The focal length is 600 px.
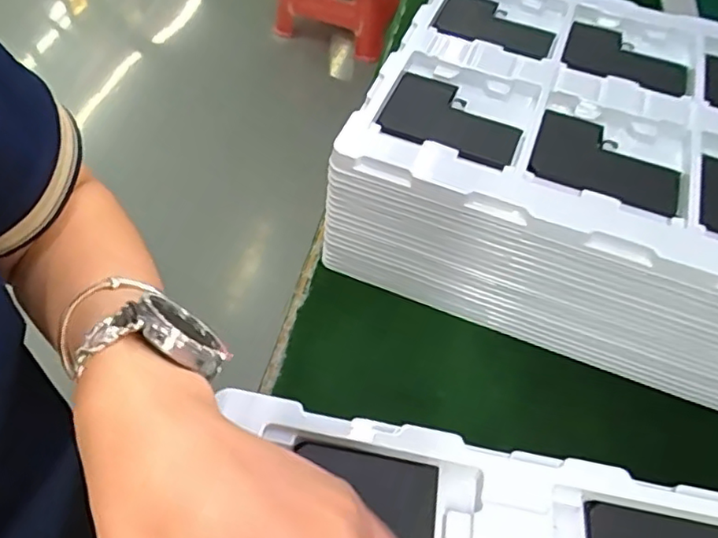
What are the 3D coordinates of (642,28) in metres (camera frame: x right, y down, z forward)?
(0.229, -0.195, 0.502)

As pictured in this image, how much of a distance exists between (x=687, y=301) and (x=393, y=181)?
0.587 feet

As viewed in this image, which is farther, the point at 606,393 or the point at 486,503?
the point at 606,393

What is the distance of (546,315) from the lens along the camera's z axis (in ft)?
1.317

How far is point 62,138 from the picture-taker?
306 millimetres

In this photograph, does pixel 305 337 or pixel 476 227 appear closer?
pixel 476 227

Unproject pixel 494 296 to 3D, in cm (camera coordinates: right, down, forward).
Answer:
(8.9, 1.9, 40.6)

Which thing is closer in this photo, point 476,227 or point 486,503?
point 486,503

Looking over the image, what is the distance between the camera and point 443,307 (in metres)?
0.432

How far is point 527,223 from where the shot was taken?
35.1 cm

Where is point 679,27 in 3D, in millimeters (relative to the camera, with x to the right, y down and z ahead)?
(258, -194, 501)

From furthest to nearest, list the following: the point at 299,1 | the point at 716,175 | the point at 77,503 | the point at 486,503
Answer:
the point at 299,1, the point at 716,175, the point at 77,503, the point at 486,503

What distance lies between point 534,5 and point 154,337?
1.430 ft

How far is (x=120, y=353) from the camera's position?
0.233 m

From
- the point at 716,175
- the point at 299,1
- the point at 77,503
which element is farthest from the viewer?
the point at 299,1

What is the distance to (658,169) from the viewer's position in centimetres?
39.6

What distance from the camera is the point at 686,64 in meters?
0.477

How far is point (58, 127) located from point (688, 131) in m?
0.387

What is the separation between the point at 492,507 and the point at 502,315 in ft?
0.576

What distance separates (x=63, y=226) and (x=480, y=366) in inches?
11.33

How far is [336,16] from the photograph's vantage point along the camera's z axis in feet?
6.148

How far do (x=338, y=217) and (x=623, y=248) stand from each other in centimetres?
17.2

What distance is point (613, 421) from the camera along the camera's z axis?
41.6 cm
